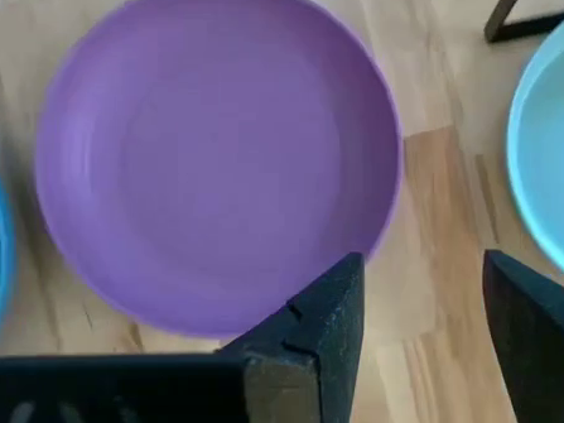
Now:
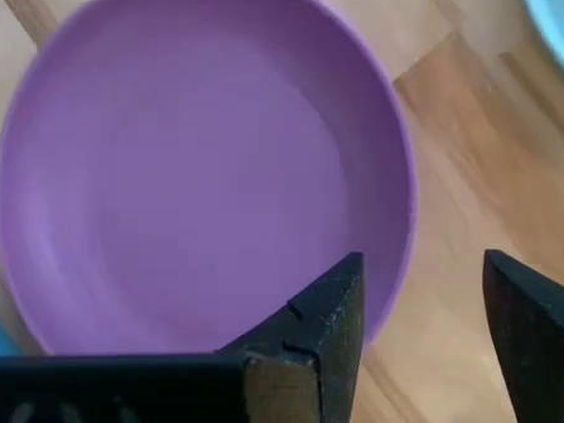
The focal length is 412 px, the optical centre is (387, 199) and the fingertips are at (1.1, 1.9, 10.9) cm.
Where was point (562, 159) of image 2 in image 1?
[485, 243]
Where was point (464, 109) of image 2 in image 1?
[438, 182]
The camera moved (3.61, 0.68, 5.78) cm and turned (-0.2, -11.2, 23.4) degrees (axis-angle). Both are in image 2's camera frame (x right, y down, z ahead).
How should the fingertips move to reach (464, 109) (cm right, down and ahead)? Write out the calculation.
In image 1: (438, 182)
Lens distortion: small
With the camera's turn undone = (438, 182) rotated by (0.2, 11.2, -23.4) degrees = (509, 143)
Shift in x = 509 - 464 = 45 px
Pixels from centre = 509 - 387 = 122 px
Depth = (focal length * move right - pixels from centre * move ahead) / shift = (412 * 3.61 - 122 * 5.78) / 45 = (1487.32 - 705.16) / 45 = 782.16 / 45 = 17.4 cm
Right of the camera = (x - centre x) * depth / focal length = (464 - 387) * 17.4 / 412 = 3.3 cm
Down from the camera = (y - centre y) * depth / focal length = (109 - 199) * 17.4 / 412 = -3.8 cm
Offset = (right, down, depth) - fingertips = (3.3, -3.8, 17.4) - (1.1, 1.9, 10.9) = (2.2, -5.7, 6.5) cm
Would the fingertips close on that exact spot? no
